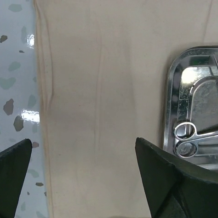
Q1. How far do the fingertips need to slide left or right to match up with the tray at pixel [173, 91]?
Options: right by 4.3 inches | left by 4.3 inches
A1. right by 4.3 inches

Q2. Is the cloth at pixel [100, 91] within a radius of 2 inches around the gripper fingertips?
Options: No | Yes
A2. No

